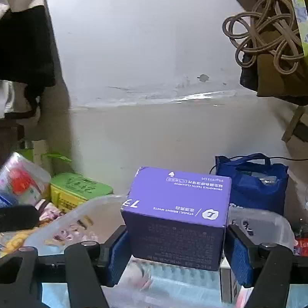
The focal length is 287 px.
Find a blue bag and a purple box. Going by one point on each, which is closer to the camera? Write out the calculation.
Blue bag: pixel (255, 180), depth ≈ 88.9 cm
Purple box: pixel (178, 215), depth ≈ 12.1 cm
Compare the depths: 12.1 < 88.9
Closer: purple box
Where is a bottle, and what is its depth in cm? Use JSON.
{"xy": [17, 184], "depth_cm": 18.9}
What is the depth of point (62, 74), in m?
1.19
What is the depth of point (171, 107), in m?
1.05
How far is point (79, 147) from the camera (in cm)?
124.1
